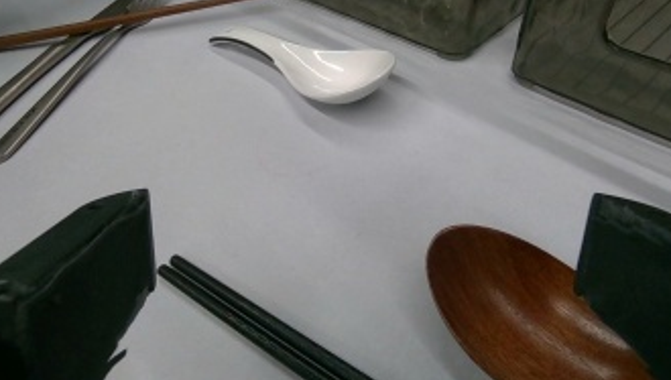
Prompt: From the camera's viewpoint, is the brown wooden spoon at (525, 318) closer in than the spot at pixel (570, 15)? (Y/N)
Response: Y

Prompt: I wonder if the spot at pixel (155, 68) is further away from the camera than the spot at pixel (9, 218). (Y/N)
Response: Y

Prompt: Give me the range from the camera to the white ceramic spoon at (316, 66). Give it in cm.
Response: 21.7 cm

